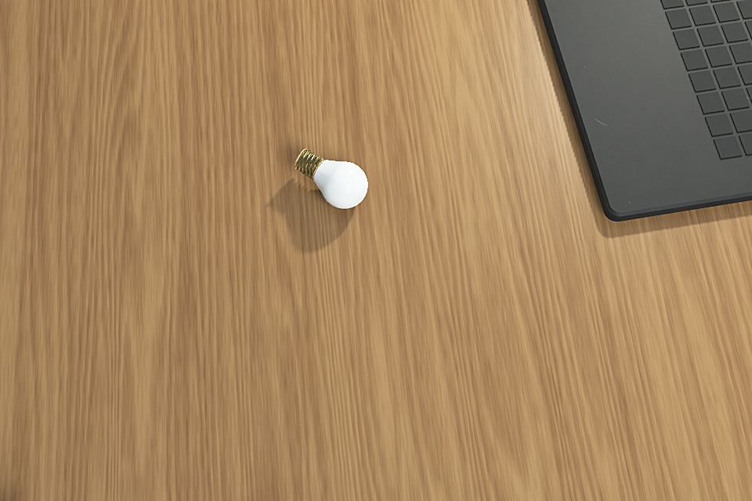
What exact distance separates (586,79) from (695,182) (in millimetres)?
109

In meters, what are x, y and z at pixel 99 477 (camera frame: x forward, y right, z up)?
(0.639, -0.169, -0.140)

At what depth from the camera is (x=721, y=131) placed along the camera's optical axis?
0.744 metres

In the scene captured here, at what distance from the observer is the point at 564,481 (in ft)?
2.123

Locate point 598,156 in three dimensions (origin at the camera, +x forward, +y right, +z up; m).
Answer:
(0.733, 0.157, 0.066)

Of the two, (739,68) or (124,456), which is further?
(739,68)

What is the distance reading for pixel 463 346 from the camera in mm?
683

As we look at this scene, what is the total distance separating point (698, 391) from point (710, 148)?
0.585 feet

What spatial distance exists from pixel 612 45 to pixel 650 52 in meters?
0.028

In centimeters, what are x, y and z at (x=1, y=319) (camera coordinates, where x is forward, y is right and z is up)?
(68.1, -24.5, -4.5)

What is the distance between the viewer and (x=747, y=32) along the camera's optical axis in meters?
0.783

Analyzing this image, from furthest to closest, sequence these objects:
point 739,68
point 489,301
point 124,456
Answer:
point 739,68 > point 489,301 > point 124,456

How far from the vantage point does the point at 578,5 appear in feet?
2.588

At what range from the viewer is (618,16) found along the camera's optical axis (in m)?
0.786

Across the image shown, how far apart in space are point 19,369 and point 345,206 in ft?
0.774

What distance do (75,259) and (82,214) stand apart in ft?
0.113

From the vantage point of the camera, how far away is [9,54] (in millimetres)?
769

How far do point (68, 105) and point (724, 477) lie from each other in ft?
1.685

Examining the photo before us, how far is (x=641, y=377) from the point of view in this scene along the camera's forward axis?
677 mm

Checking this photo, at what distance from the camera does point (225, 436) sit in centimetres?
65.3

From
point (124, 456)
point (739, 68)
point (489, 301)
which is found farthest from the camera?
point (739, 68)

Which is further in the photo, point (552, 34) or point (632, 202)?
point (552, 34)
